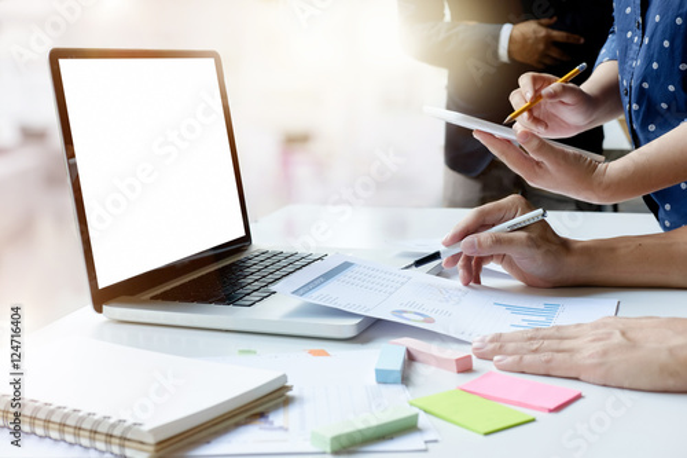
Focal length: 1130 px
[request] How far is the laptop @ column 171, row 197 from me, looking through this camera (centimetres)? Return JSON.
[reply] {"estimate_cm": 99.0}
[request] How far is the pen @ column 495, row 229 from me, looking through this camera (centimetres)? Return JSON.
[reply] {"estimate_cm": 97.5}
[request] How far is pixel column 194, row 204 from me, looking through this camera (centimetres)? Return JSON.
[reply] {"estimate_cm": 101.8}
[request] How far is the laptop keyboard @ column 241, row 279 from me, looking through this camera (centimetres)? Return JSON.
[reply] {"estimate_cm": 97.1}
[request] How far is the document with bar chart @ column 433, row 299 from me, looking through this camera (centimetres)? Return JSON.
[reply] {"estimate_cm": 92.1}
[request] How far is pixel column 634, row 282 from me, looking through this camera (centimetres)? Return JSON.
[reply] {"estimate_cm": 97.1}
